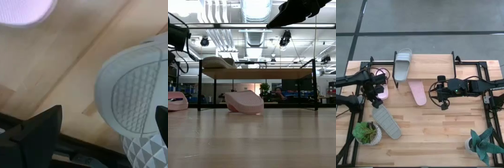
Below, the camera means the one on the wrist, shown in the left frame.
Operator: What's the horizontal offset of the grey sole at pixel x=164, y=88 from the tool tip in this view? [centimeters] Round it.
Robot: 5 to the right
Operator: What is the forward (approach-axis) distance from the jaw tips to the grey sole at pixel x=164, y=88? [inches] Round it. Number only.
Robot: 1
